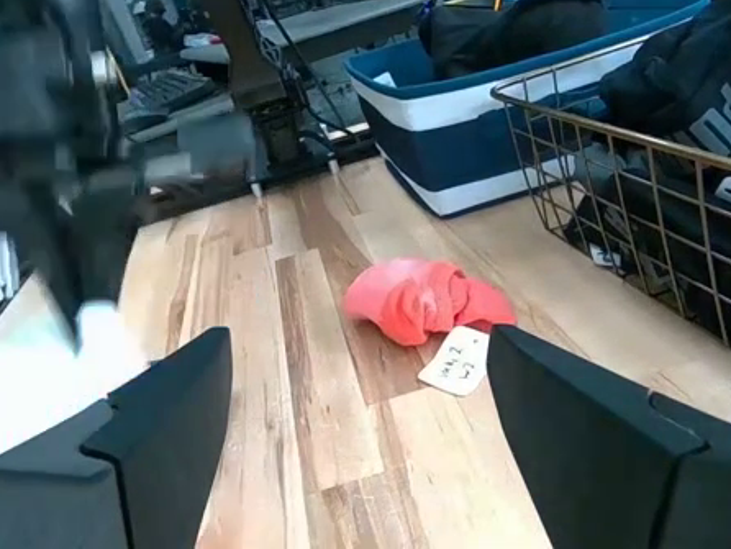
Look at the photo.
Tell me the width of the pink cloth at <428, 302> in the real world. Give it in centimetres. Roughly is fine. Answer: About 5 cm
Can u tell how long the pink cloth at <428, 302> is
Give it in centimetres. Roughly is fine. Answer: About 10 cm
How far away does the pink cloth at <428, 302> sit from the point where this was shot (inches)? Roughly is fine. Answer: About 13 in
